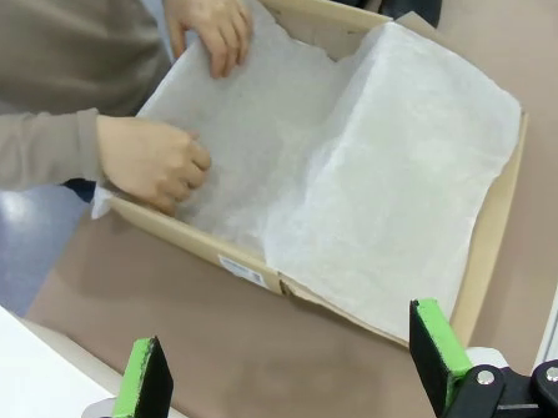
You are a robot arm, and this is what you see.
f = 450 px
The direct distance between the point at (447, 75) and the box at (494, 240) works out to 6.9 inches.
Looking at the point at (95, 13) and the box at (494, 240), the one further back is the point at (95, 13).
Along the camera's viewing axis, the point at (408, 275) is 16.1 inches out.
